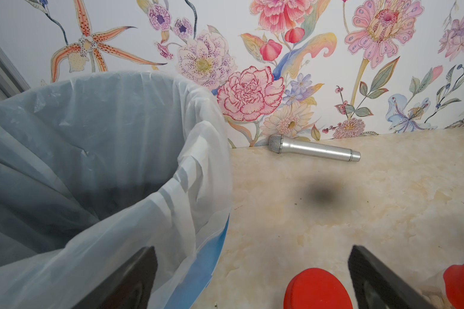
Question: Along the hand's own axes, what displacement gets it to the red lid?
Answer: right 6.9 centimeters, down 14.5 centimeters, forward 5.9 centimeters

